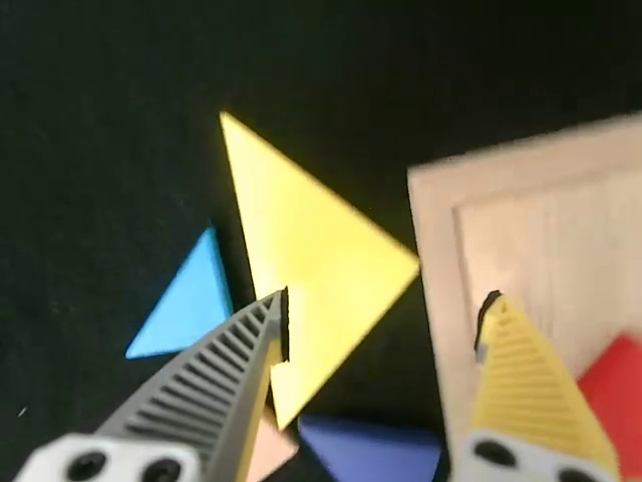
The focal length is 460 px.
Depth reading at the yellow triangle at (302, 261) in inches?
5in

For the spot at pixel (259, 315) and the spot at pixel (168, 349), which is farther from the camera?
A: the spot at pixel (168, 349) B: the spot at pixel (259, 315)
A: the spot at pixel (168, 349)

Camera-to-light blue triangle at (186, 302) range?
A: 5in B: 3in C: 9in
A: 5in

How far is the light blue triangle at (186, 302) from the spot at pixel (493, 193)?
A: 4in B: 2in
A: 4in

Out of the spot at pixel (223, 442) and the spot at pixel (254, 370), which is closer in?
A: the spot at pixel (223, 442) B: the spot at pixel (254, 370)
A: the spot at pixel (223, 442)

